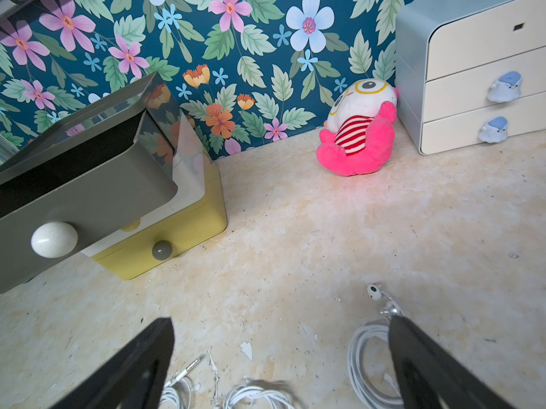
If the image were flipped top to bottom before planning, on which side, left or right, would the knob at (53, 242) appear?
Answer:
Left
Should a centred tool travel towards or away from the right side of the frame to grab the knob?
Answer:
Away from
